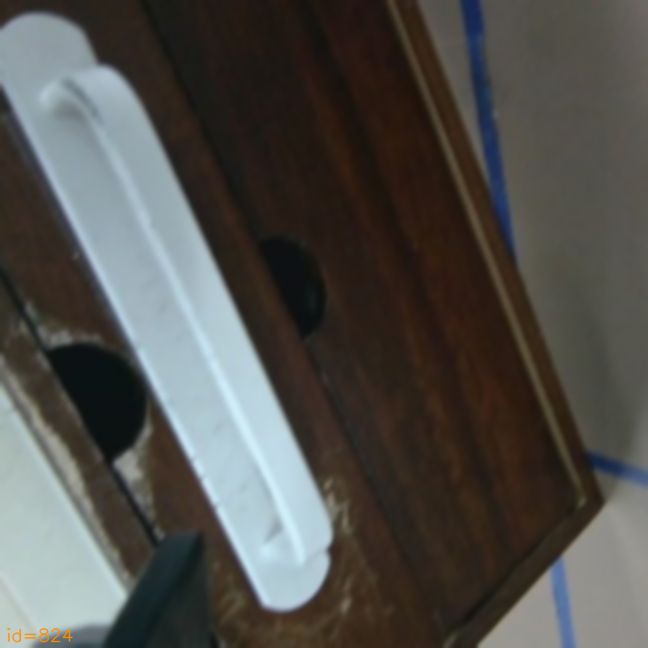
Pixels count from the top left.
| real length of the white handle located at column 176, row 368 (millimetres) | 203 |
